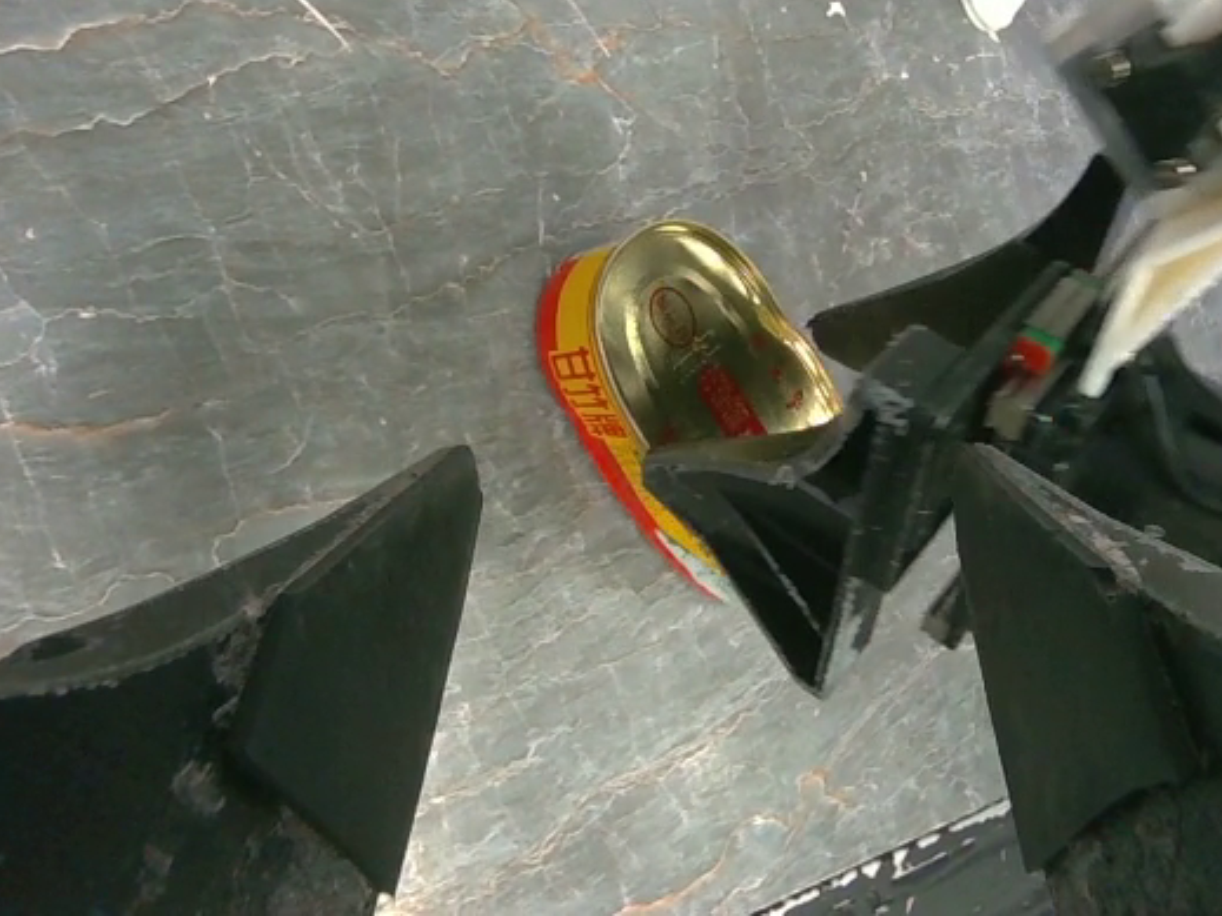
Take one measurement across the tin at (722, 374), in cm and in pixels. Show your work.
True size ≈ 7.7 cm
Opposite edges: (597, 464), (793, 325)
Size in pixels = √((793 − 597)² + (464 − 325)²) = 240 px
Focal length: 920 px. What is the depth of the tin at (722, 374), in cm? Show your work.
Distance from the camera = focal length × true size / size in pixels = 920 × 7.7 / 240 = 29.5 cm
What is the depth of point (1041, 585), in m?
0.11
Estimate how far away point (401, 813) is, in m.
0.11
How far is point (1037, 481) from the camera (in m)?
0.12
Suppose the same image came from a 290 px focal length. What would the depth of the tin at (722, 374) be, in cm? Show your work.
Distance from the camera = focal length × true size / size in pixels = 290 × 7.7 / 240 = 9.3 cm
